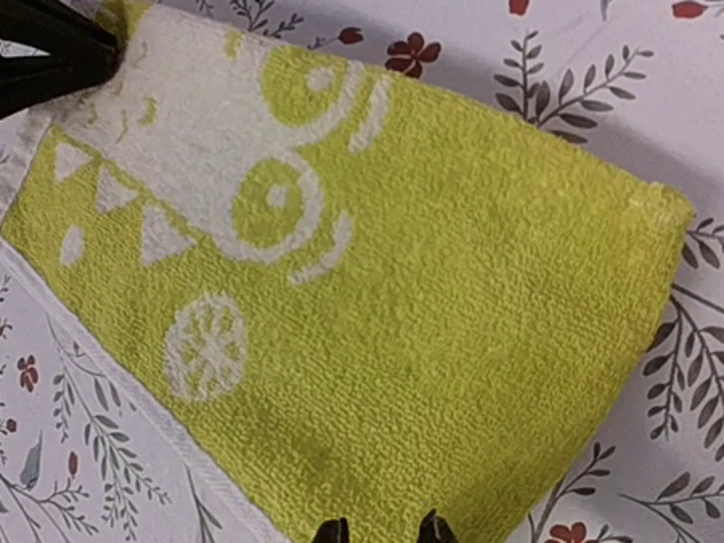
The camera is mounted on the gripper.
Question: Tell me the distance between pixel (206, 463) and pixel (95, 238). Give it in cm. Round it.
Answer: I get 9 cm.

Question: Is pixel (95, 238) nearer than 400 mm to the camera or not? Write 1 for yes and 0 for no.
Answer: 1

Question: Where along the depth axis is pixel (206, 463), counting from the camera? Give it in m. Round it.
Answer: Roughly 0.14 m.

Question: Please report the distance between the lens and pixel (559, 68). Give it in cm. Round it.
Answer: It's roughly 14 cm from the lens.

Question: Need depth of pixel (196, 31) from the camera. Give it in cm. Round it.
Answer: Roughly 16 cm from the viewpoint.

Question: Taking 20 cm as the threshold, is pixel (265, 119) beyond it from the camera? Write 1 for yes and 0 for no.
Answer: 0

